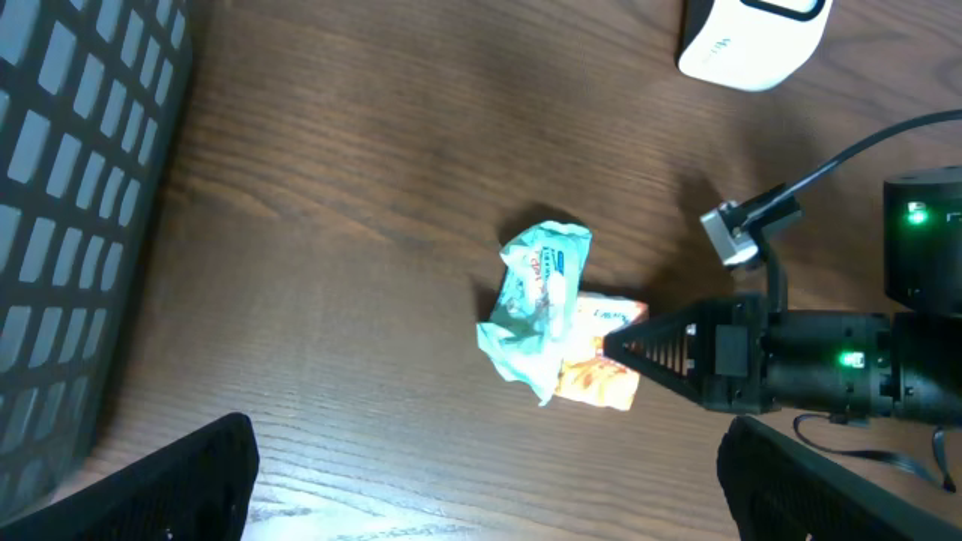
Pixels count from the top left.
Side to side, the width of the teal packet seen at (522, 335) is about 0.051 metres.
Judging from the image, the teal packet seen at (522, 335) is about 0.112 metres long.
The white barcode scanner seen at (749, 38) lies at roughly 0.355 metres from the camera.
